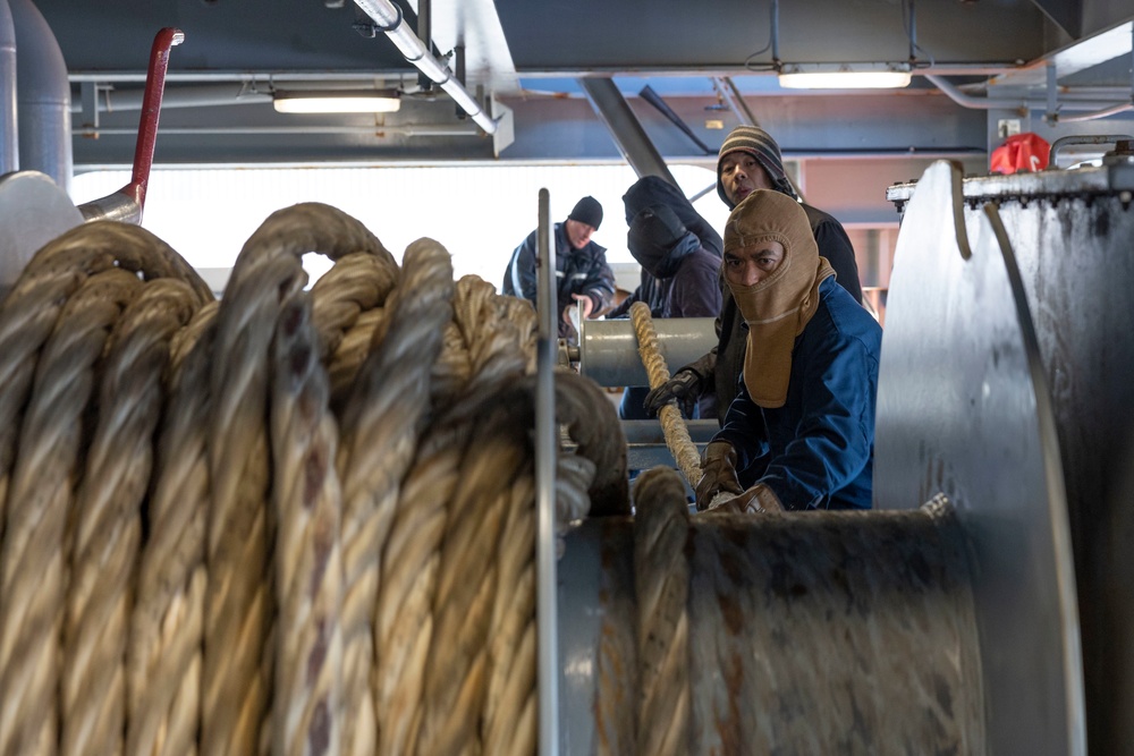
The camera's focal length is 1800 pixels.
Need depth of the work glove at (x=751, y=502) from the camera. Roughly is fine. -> 494 centimeters
